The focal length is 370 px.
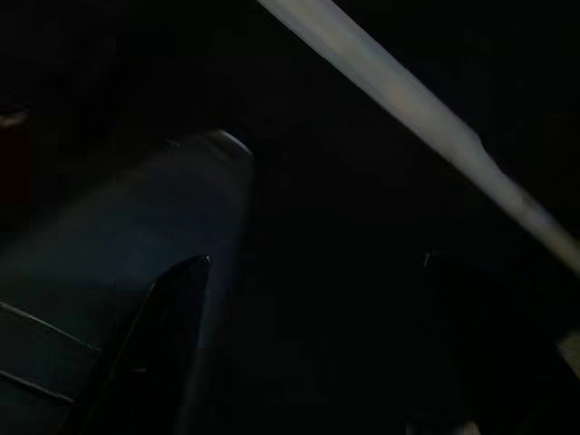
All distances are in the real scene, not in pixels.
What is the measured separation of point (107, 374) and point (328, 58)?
520mm

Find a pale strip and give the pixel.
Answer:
(408, 108)

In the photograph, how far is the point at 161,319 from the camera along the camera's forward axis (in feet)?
0.256

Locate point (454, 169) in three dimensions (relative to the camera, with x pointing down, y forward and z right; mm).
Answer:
(-67, 552, 247)

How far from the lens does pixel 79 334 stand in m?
0.089

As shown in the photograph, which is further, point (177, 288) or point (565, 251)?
point (565, 251)

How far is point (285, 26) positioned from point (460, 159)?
320 millimetres

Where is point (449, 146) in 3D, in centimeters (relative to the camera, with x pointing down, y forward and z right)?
(-10.0, 54.7, 23.8)

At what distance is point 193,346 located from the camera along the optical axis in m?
0.093

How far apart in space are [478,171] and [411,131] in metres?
0.119

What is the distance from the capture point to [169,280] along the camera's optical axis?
0.298ft

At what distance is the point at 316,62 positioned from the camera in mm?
514

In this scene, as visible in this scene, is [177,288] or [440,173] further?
[440,173]

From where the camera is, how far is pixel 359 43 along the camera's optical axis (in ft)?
1.693

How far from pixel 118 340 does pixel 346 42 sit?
1.730ft

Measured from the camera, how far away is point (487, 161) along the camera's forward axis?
55.1 centimetres

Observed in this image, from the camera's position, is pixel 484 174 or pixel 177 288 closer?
pixel 177 288

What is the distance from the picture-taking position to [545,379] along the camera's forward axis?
0.067 m
